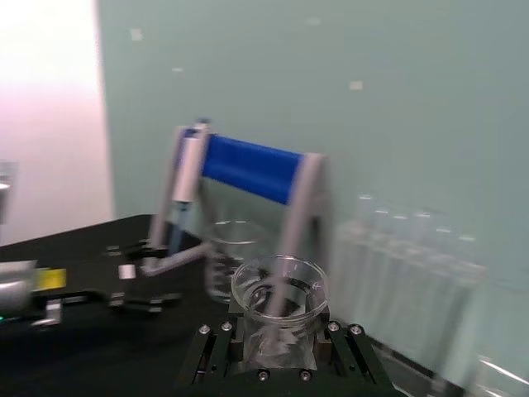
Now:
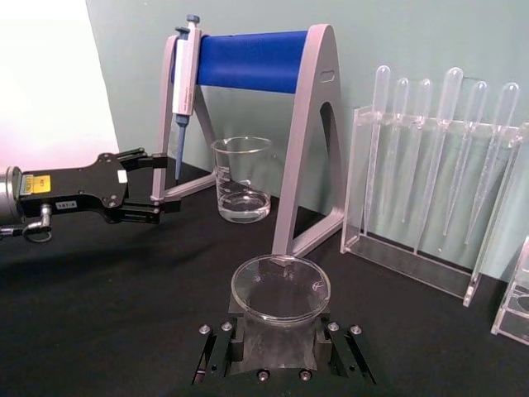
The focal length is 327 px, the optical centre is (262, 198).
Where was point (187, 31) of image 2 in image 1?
[197, 131]
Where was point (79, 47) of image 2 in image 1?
[87, 103]
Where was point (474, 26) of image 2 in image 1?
[441, 174]
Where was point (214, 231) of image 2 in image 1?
[202, 312]
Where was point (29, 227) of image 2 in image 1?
[40, 322]
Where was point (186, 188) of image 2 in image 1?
[180, 259]
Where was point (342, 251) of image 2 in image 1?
hidden
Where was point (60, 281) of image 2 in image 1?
[50, 361]
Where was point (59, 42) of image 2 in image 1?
[68, 98]
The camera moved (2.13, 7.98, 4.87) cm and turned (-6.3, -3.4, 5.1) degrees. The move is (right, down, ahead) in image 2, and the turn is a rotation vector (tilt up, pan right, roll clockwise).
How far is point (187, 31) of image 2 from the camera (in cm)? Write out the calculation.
Same point in image 1: (197, 131)
Lens distortion: small
With the camera's turn undone = (197, 131) rotated by (6.3, 3.4, -5.1) degrees = (208, 99)
Shift in y = 99 - 31 = 68 px
Pixels from centre = 99 - 198 = -99 px
Depth = (focal length · move down - pixels from centre · move ahead) / shift = (327 · 7.98 - (-99) · 4.87) / 68 = (2609.46 - (-482.13)) / 68 = 3091.59 / 68 = 45.5 cm
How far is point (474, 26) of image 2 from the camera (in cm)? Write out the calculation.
Same point in image 1: (441, 174)
Lens distortion: small
With the camera's turn undone = (441, 174) rotated by (6.3, 3.4, -5.1) degrees = (466, 118)
Shift in y = 118 - 26 = 92 px
Pixels from centre = 118 - 198 = -80 px
Depth = (focal length · move down - pixels from centre · move ahead) / shift = (327 · 7.98 - (-80) · 4.87) / 92 = (2609.46 - (-389.6)) / 92 = 2999.06 / 92 = 32.6 cm
